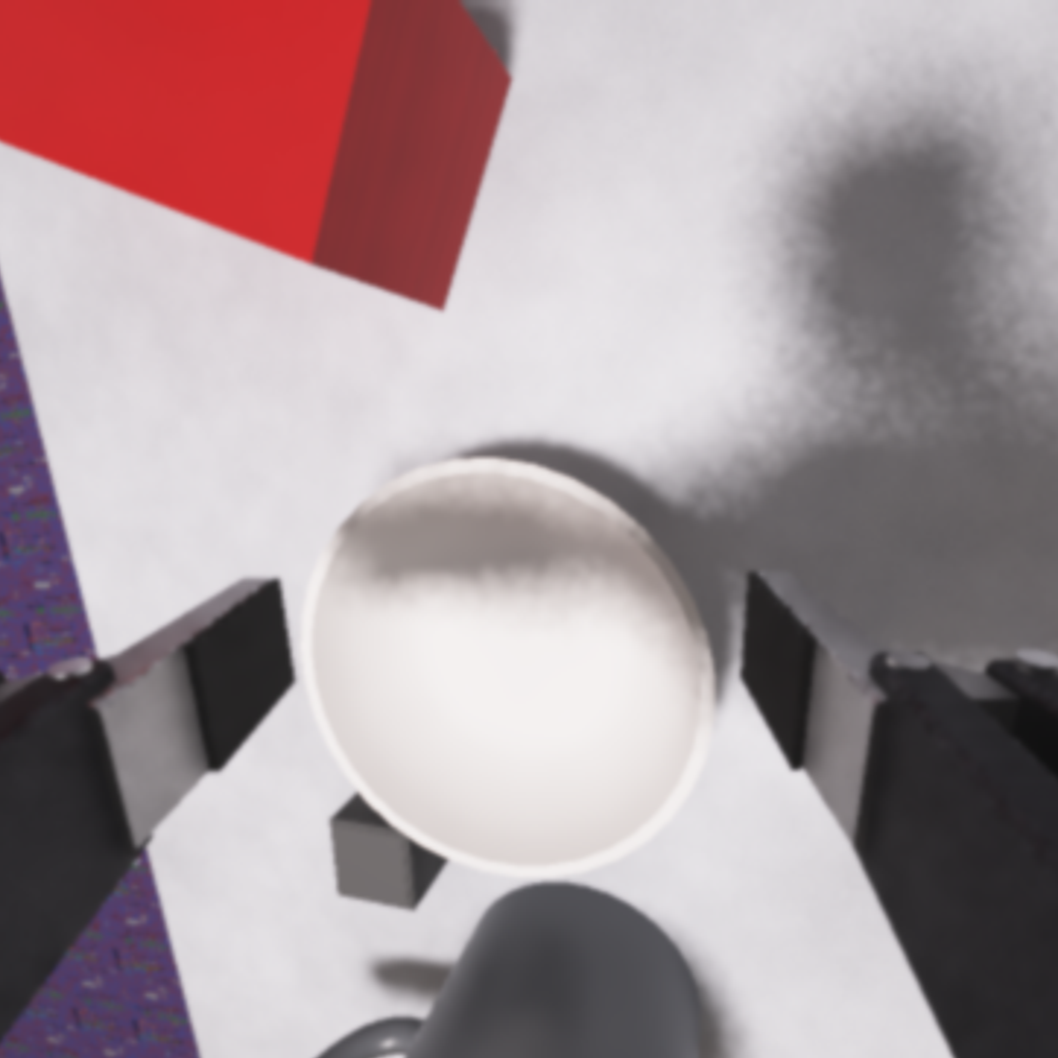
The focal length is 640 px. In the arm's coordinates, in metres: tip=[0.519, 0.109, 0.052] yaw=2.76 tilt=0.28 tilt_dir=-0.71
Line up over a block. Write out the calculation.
Block: at (378, 857)
Going straight down, the gripper lands at: (582, 568)
Error right in the picture ~ -0.055 m
Error up in the picture ~ -0.083 m
Picture right, in the arm's axes = (cos(yaw), sin(yaw)) = (cos(2.76), sin(2.76)) = (-0.928, 0.372)
Picture up, in the arm's axes = (-sin(yaw), cos(yaw)) = (-0.372, -0.928)
Move = error right * picture right + error up * picture up = -0.055 * (-0.928, 0.372) + (-0.083) * (-0.372, -0.928) = (0.082, 0.057) m
Goal = tip + move = (0.519, 0.109) + (0.082, 0.057) = (0.601, 0.166) m
Length of the move = sqrt(0.082**2 + 0.057**2) = 0.100 m
Lined up before the move (within 0.02 m)? 0.100 >= 0.02, so no
